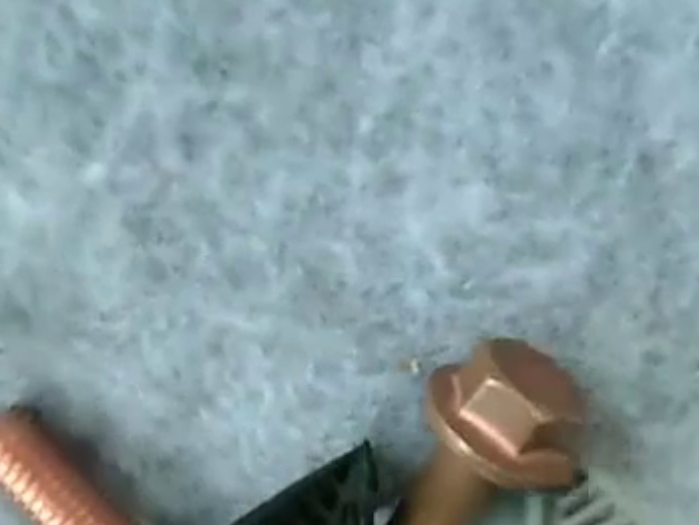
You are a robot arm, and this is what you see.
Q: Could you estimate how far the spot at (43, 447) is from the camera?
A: approximately 0.115 meters
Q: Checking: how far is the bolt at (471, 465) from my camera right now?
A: approximately 0.105 meters
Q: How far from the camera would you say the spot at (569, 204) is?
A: approximately 0.106 meters
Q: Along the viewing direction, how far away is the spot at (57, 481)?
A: approximately 0.114 meters
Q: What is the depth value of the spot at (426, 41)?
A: approximately 0.100 meters
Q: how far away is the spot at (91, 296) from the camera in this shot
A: approximately 0.111 meters
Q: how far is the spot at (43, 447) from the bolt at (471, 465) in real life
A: approximately 0.053 meters
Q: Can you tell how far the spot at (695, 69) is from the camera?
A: approximately 0.100 meters
